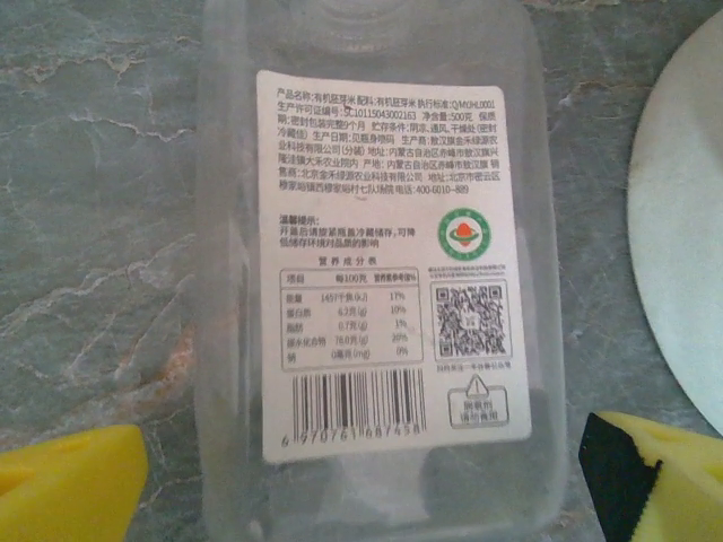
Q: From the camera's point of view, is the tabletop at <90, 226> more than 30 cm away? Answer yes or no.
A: No.
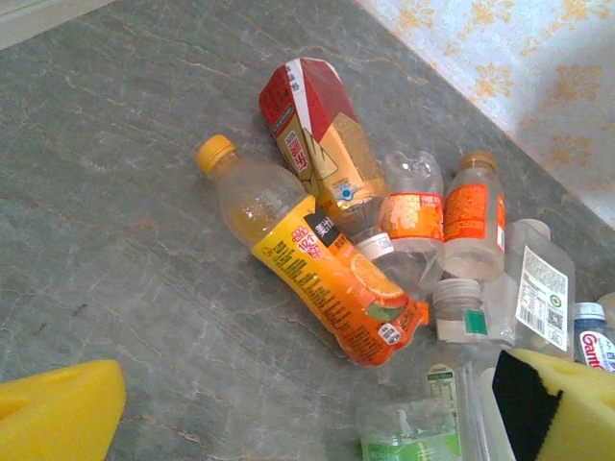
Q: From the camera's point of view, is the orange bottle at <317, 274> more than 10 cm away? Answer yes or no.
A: Yes.
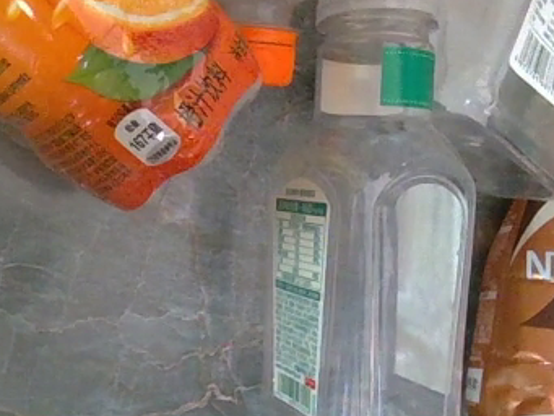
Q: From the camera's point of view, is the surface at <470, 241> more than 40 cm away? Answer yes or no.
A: No.
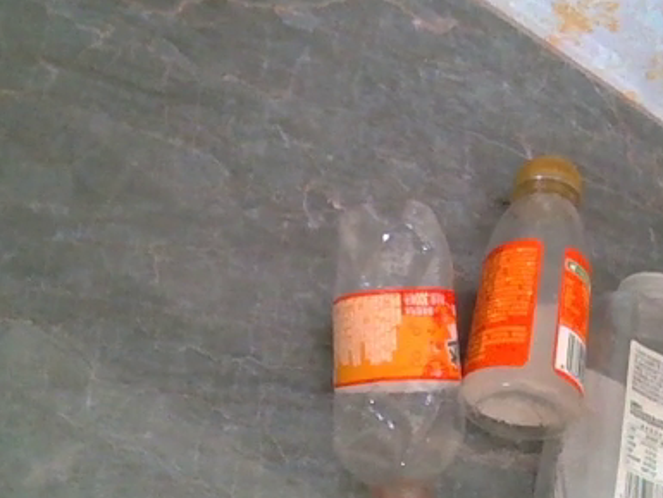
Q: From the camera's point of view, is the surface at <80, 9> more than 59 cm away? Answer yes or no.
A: No.
